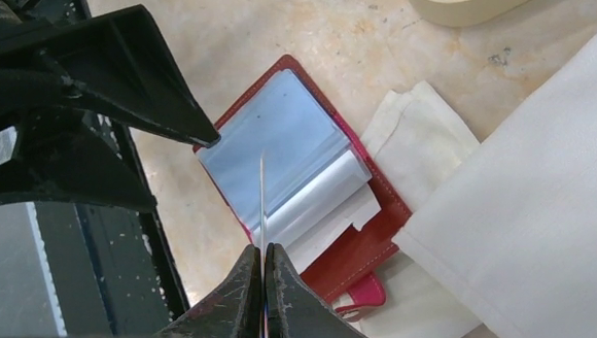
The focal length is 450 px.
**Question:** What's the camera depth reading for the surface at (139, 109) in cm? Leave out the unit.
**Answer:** 21.6

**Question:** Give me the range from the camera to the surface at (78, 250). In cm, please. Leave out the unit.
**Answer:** 38.2

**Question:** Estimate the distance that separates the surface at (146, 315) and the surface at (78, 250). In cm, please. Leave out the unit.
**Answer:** 9.2

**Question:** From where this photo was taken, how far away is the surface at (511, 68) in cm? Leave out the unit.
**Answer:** 26.3

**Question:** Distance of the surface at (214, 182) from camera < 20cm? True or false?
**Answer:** False

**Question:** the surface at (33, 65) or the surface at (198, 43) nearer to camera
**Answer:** surface at (33, 65)

